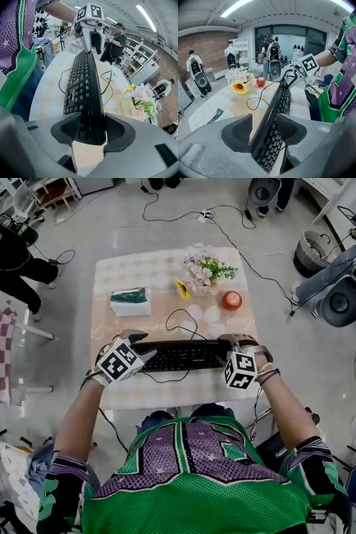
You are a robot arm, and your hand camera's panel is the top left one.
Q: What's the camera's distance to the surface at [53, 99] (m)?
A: Roughly 0.190 metres from the viewpoint.
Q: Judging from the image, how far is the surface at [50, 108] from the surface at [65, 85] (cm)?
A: Just about 11.5 centimetres.
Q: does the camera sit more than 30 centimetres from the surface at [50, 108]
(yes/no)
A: No
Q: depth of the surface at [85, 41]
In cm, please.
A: Approximately 15.2 centimetres.
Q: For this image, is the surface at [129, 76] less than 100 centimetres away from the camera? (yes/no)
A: No
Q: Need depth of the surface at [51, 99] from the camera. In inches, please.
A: About 7.3 inches.
